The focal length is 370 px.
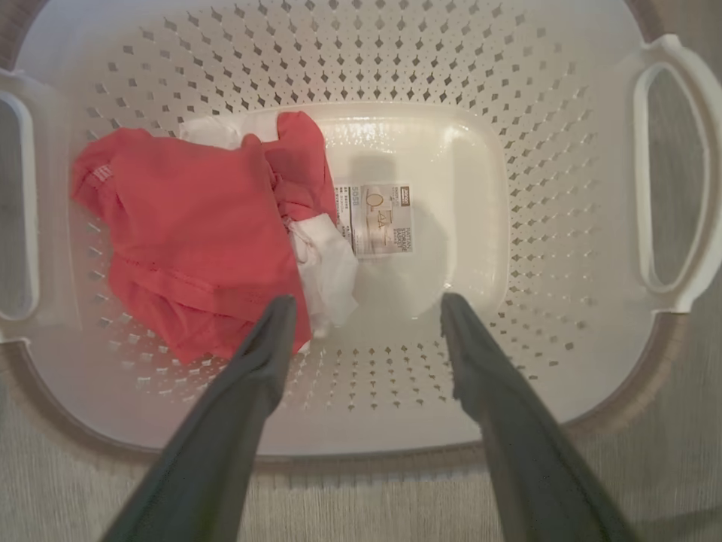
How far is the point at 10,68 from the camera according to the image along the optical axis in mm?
166

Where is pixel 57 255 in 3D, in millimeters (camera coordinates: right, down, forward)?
(-159, -8, 198)

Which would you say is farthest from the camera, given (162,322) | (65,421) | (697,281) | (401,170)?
(401,170)

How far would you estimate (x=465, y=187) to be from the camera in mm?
303

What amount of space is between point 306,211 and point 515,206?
0.500 ft

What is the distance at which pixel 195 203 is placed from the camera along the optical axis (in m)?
0.218

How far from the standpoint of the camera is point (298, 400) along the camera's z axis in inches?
9.34

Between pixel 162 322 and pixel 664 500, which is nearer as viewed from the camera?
pixel 162 322

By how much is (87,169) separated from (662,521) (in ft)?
1.728

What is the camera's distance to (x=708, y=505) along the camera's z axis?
0.315m

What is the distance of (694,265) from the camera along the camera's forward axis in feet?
0.453

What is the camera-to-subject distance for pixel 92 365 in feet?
0.665

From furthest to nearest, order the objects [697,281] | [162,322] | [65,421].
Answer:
[162,322] > [65,421] > [697,281]

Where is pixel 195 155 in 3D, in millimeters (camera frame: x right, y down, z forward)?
(-96, -67, 217)

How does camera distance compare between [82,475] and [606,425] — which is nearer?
[606,425]

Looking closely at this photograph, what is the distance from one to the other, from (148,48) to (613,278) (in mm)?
273

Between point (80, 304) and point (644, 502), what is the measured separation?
1.519ft

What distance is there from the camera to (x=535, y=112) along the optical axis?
0.211 metres

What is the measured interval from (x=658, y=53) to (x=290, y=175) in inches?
8.61

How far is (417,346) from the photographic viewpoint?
305mm

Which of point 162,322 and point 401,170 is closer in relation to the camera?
point 162,322

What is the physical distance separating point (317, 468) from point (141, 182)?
0.179 metres

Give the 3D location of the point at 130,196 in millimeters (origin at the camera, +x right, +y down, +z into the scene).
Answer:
(-130, -42, 212)
